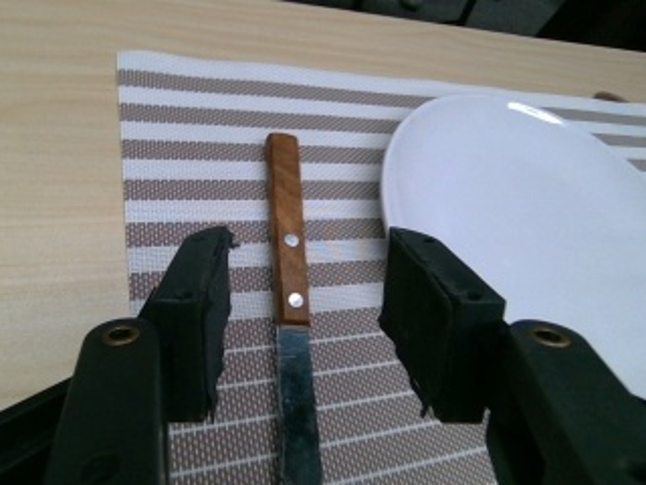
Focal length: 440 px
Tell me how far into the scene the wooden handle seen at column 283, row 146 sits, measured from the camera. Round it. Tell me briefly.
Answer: The camera is 0.21 meters from the wooden handle seen at column 283, row 146.
